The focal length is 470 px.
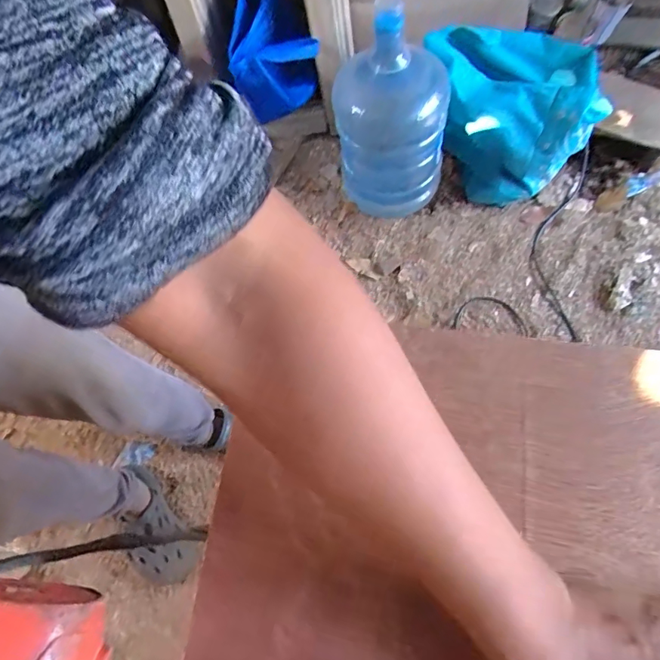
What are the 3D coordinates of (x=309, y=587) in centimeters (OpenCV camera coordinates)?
(-1.3, 16.1, 29.4)

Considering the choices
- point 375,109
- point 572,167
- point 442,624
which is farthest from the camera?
point 572,167

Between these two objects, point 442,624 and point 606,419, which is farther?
point 606,419

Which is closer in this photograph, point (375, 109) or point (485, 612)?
point (485, 612)

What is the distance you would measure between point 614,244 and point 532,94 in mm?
421

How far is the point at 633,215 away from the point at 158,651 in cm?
146.5

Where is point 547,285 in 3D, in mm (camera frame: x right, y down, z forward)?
(542, -110, 1166)

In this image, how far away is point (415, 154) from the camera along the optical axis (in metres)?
1.055

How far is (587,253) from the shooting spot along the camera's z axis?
3.799 ft

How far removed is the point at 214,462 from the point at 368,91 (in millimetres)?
921

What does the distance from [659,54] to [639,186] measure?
1.142ft

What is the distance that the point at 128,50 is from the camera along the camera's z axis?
0.452ft

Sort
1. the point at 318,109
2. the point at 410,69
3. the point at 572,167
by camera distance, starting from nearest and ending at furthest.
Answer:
the point at 410,69 < the point at 572,167 < the point at 318,109

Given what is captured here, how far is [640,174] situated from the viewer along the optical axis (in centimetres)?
120.1

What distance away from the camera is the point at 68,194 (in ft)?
0.416

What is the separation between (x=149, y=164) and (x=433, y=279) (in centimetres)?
113.6

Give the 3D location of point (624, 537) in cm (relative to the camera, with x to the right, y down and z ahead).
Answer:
(18.1, 12.8, 28.9)

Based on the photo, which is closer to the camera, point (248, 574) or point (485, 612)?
point (485, 612)

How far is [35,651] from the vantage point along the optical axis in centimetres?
19.4

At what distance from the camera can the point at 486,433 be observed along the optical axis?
1.036 feet

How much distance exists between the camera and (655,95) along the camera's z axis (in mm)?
1244

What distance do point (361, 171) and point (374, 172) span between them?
0.044 meters

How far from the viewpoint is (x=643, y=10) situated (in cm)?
110.9
